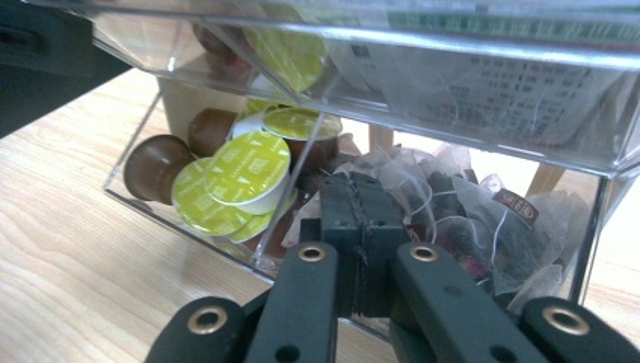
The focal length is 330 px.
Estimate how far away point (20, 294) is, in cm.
26.0
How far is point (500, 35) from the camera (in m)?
0.077
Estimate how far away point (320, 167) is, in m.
0.214
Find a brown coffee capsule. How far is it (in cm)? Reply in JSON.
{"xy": [210, 126], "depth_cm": 24.2}
